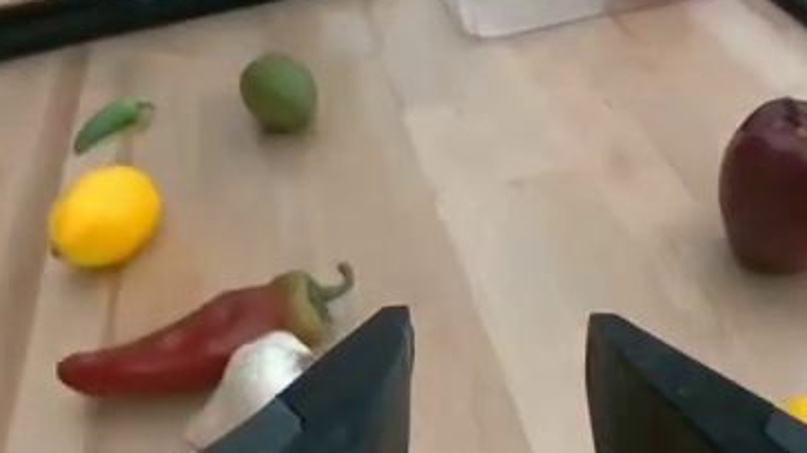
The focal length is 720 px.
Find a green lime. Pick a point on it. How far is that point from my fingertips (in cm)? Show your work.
Where the fingertips would meet: at (511, 336), depth ≈ 10.9 cm
Green lime: at (280, 92), depth ≈ 47.5 cm
Forward = object depth − fingertip depth = 47.5 − 10.9 = 36.6 cm
Right of the fingertips ≈ -11.7 cm
Down from the fingertips ≈ -9.8 cm
Total distance = √(forward² + right² + down²) = √(36.6² + (-11.7)² + (-9.8)²) = 39.7 cm
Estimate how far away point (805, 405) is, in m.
0.270
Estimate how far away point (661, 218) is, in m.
0.400
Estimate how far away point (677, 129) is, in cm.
45.5
